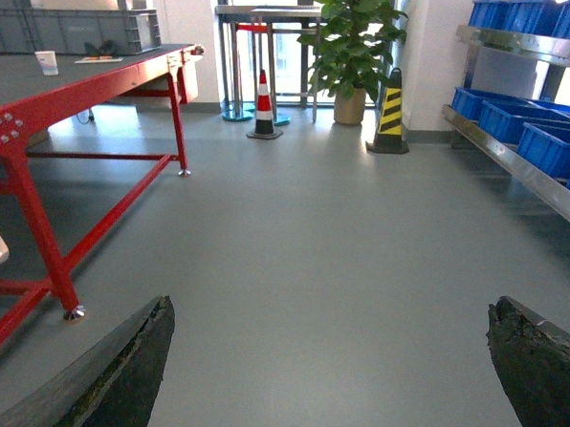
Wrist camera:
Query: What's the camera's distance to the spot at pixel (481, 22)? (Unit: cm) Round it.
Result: 239 cm
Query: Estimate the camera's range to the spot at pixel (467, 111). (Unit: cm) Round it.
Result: 253 cm
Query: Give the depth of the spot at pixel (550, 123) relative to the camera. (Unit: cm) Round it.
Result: 206 cm
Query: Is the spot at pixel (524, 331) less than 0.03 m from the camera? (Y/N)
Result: N
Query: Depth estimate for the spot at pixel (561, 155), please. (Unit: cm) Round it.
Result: 167 cm
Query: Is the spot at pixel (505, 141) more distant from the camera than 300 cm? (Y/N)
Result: N
